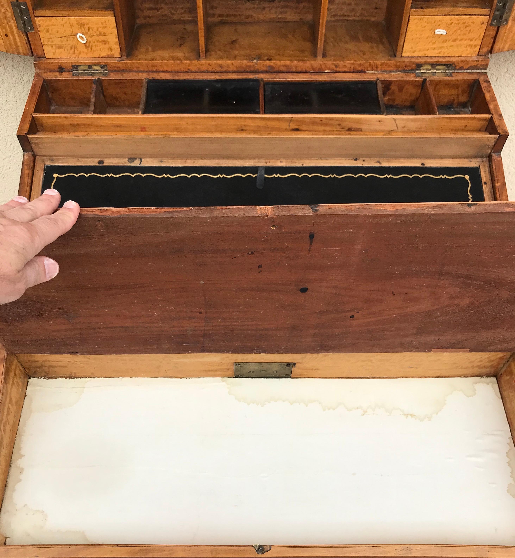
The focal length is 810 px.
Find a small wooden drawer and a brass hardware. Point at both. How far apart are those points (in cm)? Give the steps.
Small wooden drawer: pixel (445, 35), depth ≈ 77.6 cm
Brass hardware: pixel (263, 369), depth ≈ 75.1 cm
Gap in the image plane ≈ 35.9 cm
Depth gap = 77.6 - 75.1 = 2.5 cm
Distance = √(gap in the image plane² + depth gap²) = √(35.9² + 2.5²) = 36.0 cm
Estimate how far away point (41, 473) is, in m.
0.700
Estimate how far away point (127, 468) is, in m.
0.705
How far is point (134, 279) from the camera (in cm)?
65.8
